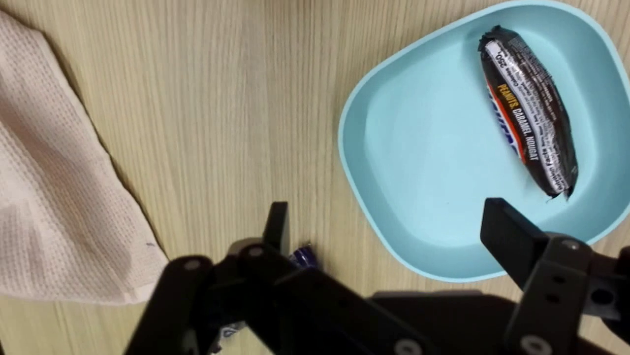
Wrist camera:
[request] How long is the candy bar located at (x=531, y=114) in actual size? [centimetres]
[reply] Around 13.0 cm long.
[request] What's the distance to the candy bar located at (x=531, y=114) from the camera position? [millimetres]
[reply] Looks like 238 mm.
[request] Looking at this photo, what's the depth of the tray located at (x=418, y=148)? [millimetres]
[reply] It's about 285 mm away.
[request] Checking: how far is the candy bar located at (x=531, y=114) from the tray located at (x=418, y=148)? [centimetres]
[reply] Estimated: 8.0 cm.
